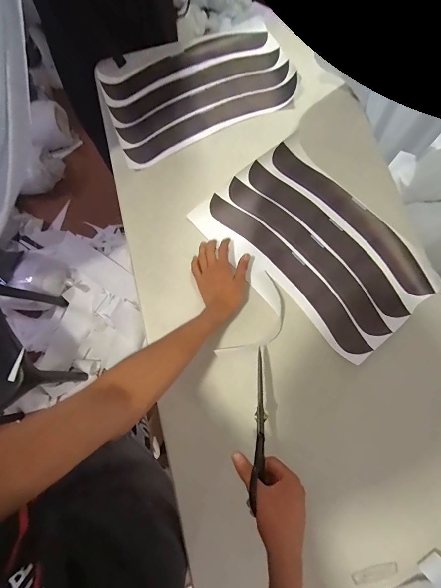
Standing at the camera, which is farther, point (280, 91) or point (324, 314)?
point (280, 91)

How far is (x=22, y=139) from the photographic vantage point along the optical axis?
518 mm

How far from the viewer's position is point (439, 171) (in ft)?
3.264

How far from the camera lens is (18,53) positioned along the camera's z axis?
0.377m

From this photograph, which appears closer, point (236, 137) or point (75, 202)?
point (236, 137)

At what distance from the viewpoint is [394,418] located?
0.585 meters

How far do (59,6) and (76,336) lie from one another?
1.118m

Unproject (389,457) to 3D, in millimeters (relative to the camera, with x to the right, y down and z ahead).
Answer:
(329, 319, 564)

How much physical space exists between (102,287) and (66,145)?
874mm

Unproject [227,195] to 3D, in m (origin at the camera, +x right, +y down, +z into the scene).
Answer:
(0.015, -0.213, 0.629)

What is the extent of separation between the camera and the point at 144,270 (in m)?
0.870

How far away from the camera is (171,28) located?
0.753 metres

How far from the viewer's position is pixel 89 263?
4.522ft

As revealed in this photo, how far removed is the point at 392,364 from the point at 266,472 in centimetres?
36.1

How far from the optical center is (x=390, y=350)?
61.4 centimetres

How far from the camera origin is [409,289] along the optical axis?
57.0cm

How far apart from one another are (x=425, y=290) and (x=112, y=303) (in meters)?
1.200

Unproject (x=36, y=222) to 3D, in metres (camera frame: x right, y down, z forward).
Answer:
(-0.894, -0.347, 1.411)

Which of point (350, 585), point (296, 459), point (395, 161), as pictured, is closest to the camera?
point (350, 585)

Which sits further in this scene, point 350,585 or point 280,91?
point 280,91

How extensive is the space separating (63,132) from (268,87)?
1.322 meters

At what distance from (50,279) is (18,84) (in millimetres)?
996

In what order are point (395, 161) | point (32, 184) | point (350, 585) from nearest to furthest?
point (350, 585)
point (395, 161)
point (32, 184)
